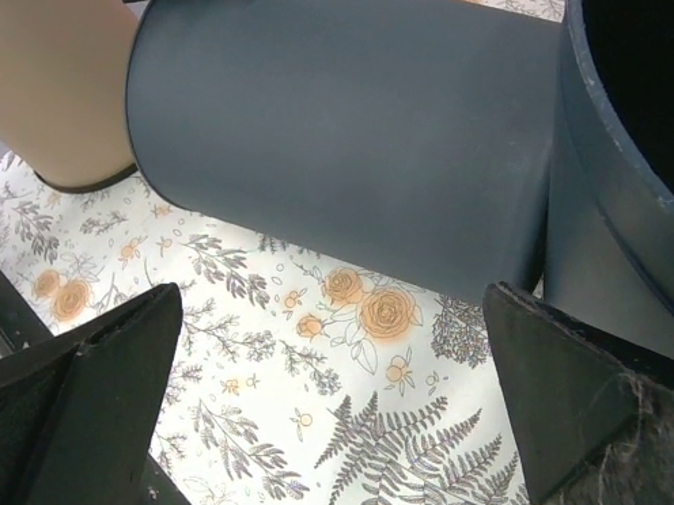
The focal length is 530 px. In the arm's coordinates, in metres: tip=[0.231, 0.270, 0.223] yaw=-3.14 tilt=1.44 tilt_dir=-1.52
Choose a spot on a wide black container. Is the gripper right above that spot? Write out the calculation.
Wide black container: at (658, 209)
Going straight down, the gripper lands at: (448, 438)
Offset right in the image ≈ 0.070 m
Offset up in the image ≈ -0.017 m, after correcting for the viewing angle (in raw pixels, the point is above the landing spot)
Image right, in the arm's axes = (cos(yaw), sin(yaw)) = (cos(-3.14), sin(-3.14)) = (-1.000, -0.002)
Image up, in the arm's axes = (-sin(yaw), cos(yaw)) = (0.002, -1.000)
Move = offset right * image right + offset up * image up = 0.070 * (-1.000, -0.002) + (-0.017) * (0.002, -1.000) = (-0.070, 0.017) m
New position = tip + move = (0.231, 0.270) + (-0.070, 0.017) = (0.161, 0.287) m
Length of the move = sqrt((-0.070)^2 + 0.017^2) = 0.072 m
Lined up (within 0.02 m)? 0.072 >= 0.02, so no
